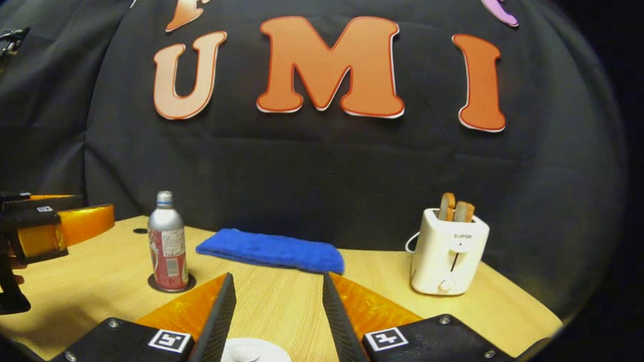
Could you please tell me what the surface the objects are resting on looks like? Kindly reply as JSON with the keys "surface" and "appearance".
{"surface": "table", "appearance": "light wood"}
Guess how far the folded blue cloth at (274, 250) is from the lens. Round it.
The folded blue cloth at (274, 250) sits about 56 cm away.
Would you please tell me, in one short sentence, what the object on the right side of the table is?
It is a toaster with slices of bread sticking out of the top.
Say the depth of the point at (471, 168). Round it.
Estimated at 54 cm.
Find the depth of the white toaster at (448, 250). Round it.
Roughly 37 cm.
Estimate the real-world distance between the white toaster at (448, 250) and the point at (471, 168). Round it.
30 cm or so.
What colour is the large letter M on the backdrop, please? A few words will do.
Bright orange
